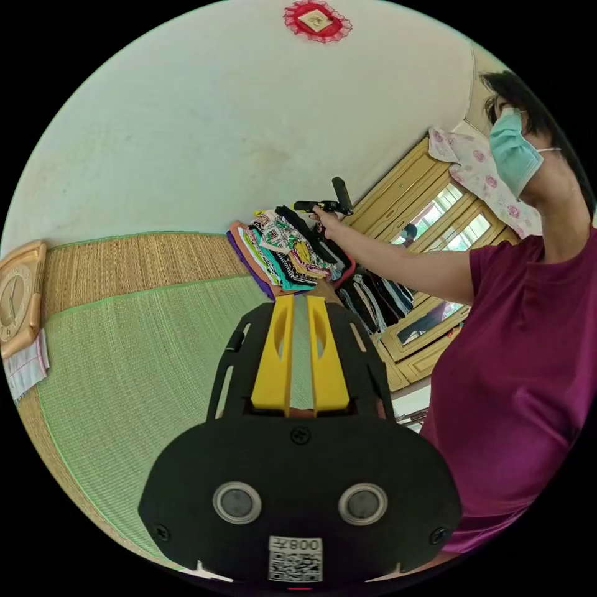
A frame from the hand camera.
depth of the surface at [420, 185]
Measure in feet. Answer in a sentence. It's 4.7 ft away.
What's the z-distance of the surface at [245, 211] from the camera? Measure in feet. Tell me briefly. 3.5 ft or so.
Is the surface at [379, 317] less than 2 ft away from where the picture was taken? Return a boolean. False
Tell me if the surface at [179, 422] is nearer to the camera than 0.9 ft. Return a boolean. False
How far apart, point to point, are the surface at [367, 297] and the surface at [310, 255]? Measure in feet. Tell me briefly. Just about 3.0 ft.
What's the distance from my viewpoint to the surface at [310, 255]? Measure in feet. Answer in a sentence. I'd estimate 2.9 ft.
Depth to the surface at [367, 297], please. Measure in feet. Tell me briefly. 5.1 ft or so.
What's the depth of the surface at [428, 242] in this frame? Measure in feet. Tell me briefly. 5.4 ft or so.
